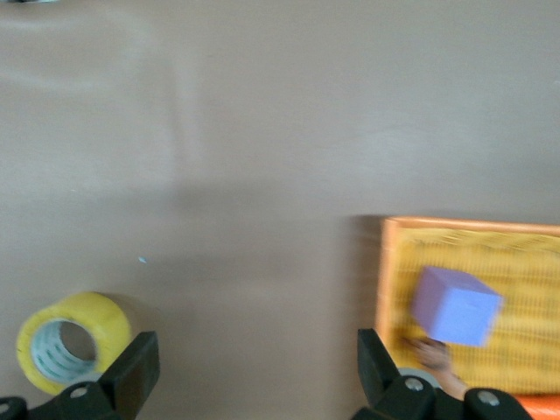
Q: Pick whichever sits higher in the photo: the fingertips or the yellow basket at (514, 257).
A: The yellow basket at (514, 257).
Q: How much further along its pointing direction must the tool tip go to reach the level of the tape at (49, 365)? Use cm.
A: 23 cm.
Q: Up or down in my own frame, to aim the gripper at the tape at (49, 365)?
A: Down.
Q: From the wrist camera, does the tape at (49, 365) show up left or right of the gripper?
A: Left.
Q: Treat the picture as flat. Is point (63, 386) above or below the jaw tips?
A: Below.
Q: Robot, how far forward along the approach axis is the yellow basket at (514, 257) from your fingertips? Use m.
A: 0.24 m.
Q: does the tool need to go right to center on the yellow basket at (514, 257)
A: Yes.
